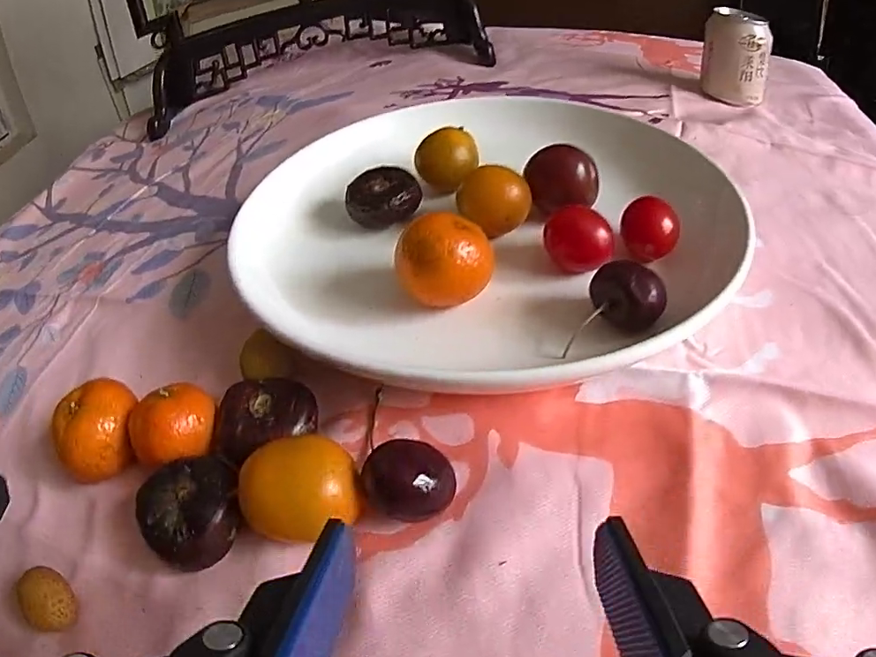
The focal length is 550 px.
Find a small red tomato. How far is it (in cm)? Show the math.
Pixel: (576, 232)
Opposite edges: (543, 239), (613, 239)
Size in the image = 613 - 543 = 70 px
True size ≈ 3.1 cm
Distance from the camera = focal length * true size / size in the image = 550 * 3.1 / 70 = 24.4 cm
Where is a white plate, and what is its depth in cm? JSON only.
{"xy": [316, 276], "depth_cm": 25.1}
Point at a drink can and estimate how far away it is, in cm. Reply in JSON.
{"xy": [738, 41], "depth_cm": 36.6}
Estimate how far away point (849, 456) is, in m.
0.173
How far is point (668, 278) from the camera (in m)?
0.232
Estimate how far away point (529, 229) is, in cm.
26.8
